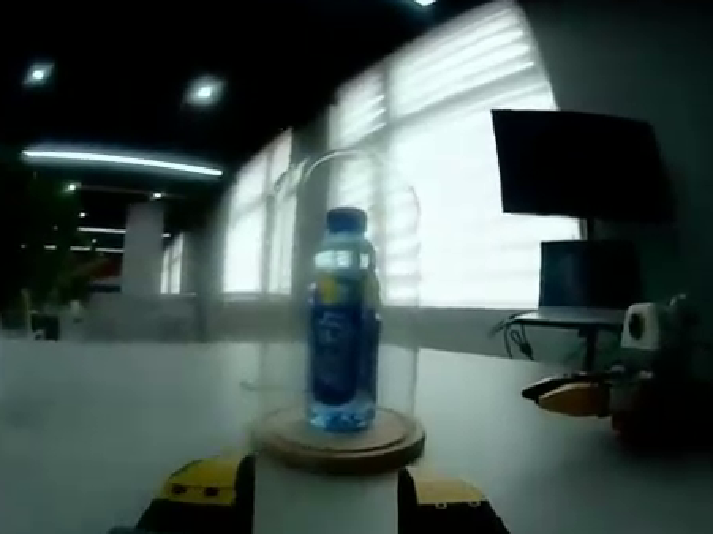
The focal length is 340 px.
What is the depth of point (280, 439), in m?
0.28
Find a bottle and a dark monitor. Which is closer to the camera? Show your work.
Bottle: at (345, 285), depth ≈ 29.6 cm
Dark monitor: at (566, 165), depth ≈ 77.0 cm
Compare the depths: 29.6 < 77.0
Answer: bottle
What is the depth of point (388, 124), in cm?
198.5
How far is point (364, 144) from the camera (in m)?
2.17
